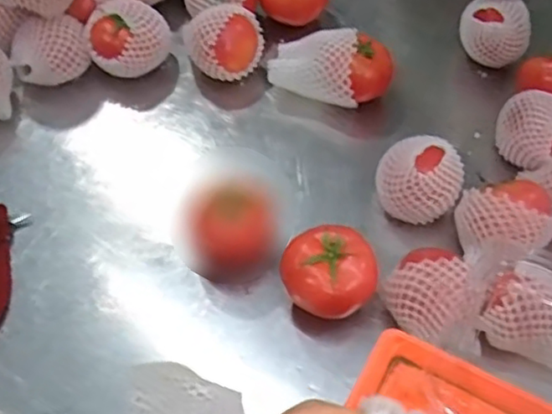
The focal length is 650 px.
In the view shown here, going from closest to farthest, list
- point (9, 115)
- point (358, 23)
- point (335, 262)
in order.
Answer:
1. point (335, 262)
2. point (9, 115)
3. point (358, 23)

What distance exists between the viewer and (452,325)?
56.9 cm

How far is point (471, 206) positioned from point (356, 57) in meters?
0.221

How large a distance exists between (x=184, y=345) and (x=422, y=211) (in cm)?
26.5

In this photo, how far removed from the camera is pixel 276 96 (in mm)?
780

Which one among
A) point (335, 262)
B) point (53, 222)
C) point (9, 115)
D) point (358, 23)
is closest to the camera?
point (335, 262)

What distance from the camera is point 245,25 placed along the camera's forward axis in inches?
30.06

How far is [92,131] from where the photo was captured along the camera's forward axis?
0.756 m

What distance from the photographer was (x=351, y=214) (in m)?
0.686

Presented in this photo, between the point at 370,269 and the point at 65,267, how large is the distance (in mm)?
300

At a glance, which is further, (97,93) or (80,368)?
(97,93)

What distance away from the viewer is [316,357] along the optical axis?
594 mm

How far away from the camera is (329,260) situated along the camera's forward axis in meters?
0.574

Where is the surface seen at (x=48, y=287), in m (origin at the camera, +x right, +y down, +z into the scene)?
(-0.218, 0.077, 0.637)

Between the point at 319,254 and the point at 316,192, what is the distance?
13.7 cm

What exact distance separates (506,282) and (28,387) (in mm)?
427

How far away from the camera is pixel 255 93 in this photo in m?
0.785

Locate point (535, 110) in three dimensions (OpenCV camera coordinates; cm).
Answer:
(27.2, -10.2, 66.9)

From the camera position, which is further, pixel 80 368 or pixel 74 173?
pixel 74 173

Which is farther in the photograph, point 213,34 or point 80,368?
point 213,34

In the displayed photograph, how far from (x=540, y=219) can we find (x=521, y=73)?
0.217 meters

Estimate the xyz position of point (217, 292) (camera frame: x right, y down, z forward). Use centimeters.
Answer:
(-5.7, 8.3, 63.5)

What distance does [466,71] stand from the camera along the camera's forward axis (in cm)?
79.7
